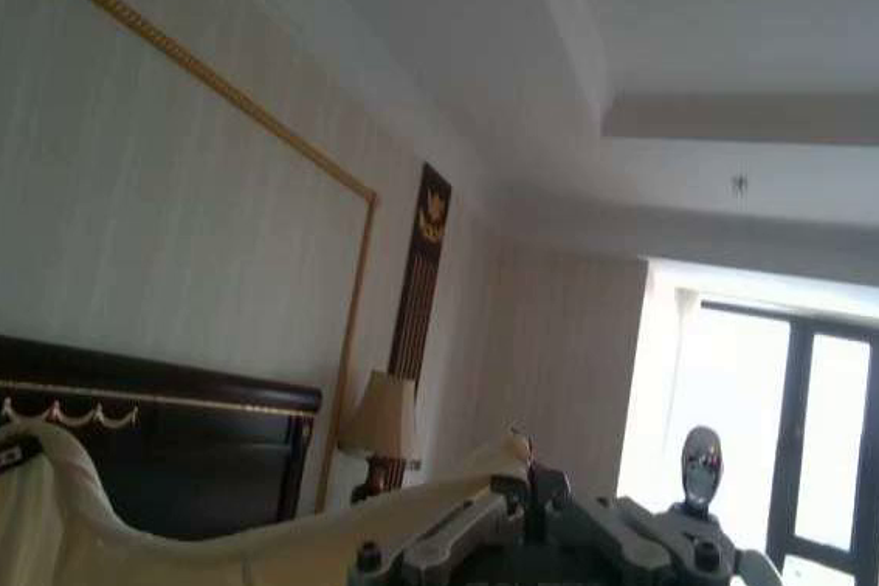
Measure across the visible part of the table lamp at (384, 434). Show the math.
Actual size ≈ 39.2 cm
Opposite edges: (338, 438), (415, 432)
Size in the image = √((415 − 338)² + (438 − 432)²) = 77 px
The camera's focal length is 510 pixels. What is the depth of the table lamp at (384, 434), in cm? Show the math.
Distance = focal length × actual size ÷ size in the image = 510 × 39.2 ÷ 77 = 259.6 cm
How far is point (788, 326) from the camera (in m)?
4.311
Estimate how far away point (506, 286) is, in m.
4.071
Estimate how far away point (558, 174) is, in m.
3.383
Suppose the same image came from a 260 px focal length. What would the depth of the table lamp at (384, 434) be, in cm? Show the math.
Distance = focal length × actual size ÷ size in the image = 260 × 39.2 ÷ 77 = 132.4 cm
